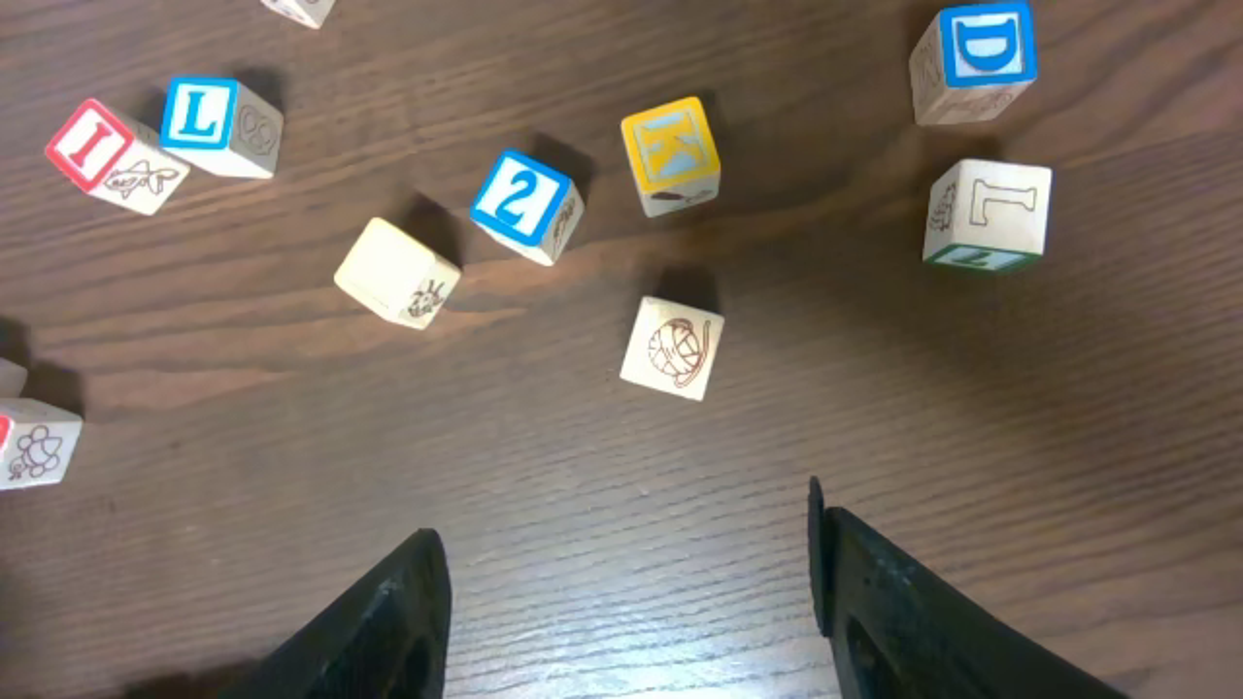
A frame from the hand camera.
Measured across, the pale-topped wooden cube seen at column 395, row 274 comes to 3.8 cm.
Measured from the camera, the pale-topped wooden cube seen at column 395, row 274 is 23.3 cm away.
The vector from the pale-topped wooden cube seen at column 395, row 274 to the drawing-faced cube seen at column 222, row 125 has a length of 9.7 cm.
The drawing-faced cube seen at column 222, row 125 sits 24.7 cm from the camera.
